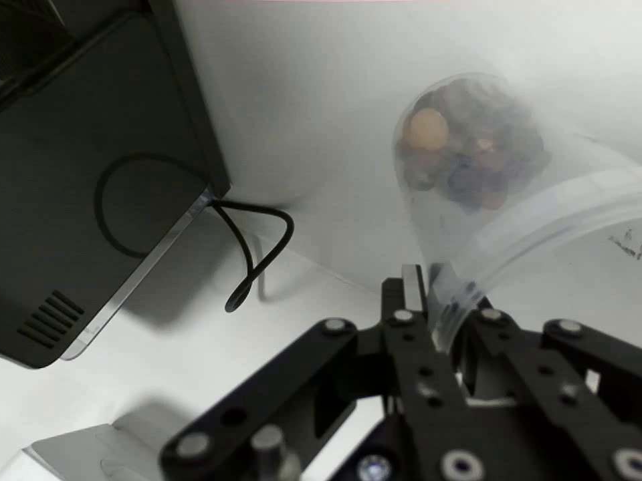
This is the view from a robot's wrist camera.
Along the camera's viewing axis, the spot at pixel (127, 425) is 46.8 cm out.
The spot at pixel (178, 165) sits 39.8 cm from the camera.
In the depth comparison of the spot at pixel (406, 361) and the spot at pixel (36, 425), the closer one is the spot at pixel (406, 361).
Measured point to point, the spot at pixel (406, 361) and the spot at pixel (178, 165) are 34.0 cm apart.
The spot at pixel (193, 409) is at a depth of 47.2 cm.
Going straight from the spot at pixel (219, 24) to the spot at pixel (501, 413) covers 30.5 cm.
